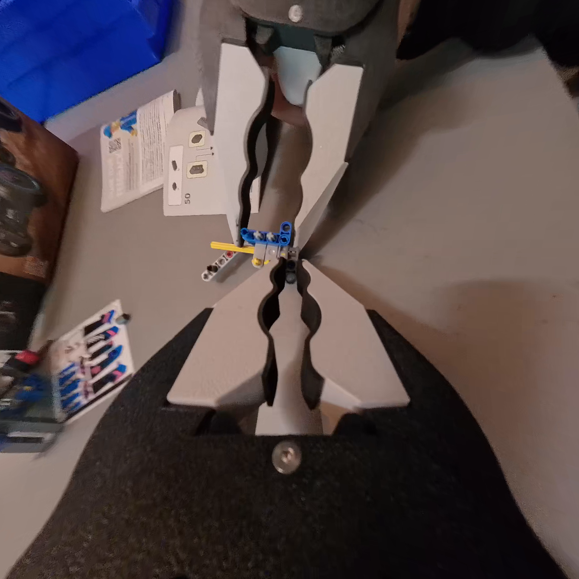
Which is closer to the camera if you compare the spot at [574, 93] and the spot at [352, 374]?
The spot at [352, 374].
Which is closer to the camera if you compare the spot at [516, 281] and the spot at [193, 298]?
The spot at [516, 281].
Which is closer to the camera if you compare the spot at [314, 248] and the spot at [198, 136]?
The spot at [314, 248].
The spot at [36, 289] is how far from the camera?
9.8 inches.
